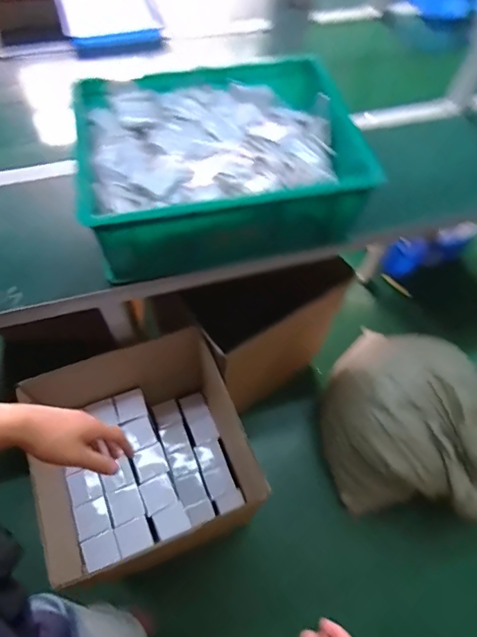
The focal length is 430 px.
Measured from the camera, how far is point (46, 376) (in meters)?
0.907

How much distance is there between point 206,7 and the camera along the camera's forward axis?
1.304 m

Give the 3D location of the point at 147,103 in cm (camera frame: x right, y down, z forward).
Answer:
(-17.1, -40.4, 81.3)

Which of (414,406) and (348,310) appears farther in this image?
(348,310)

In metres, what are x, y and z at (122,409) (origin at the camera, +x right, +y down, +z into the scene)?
(-0.292, 0.230, 1.091)

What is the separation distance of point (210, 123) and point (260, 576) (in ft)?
4.011

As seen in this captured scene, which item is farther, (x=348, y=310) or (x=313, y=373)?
(x=348, y=310)

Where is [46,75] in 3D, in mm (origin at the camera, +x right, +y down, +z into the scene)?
(-539, -679, 1214)

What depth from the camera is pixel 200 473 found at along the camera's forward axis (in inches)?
48.21

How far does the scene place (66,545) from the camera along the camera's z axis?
0.939 meters

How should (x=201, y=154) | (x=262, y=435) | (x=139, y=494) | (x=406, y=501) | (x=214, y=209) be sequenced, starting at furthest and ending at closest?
(x=262, y=435)
(x=406, y=501)
(x=139, y=494)
(x=201, y=154)
(x=214, y=209)

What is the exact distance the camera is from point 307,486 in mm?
1358

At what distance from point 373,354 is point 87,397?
2.947 feet

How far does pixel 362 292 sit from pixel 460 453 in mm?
835

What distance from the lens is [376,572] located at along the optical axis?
1.236 meters

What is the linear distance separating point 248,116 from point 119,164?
0.275m

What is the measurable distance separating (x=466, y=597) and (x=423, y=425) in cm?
136.0

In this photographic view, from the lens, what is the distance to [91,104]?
30.90 inches

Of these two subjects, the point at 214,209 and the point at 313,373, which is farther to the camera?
the point at 313,373

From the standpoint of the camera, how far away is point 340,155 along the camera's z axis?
2.602 ft

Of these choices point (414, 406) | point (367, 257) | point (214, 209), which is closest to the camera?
point (214, 209)

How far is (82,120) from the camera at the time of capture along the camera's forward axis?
0.772 metres

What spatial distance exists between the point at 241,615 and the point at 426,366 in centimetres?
89.0
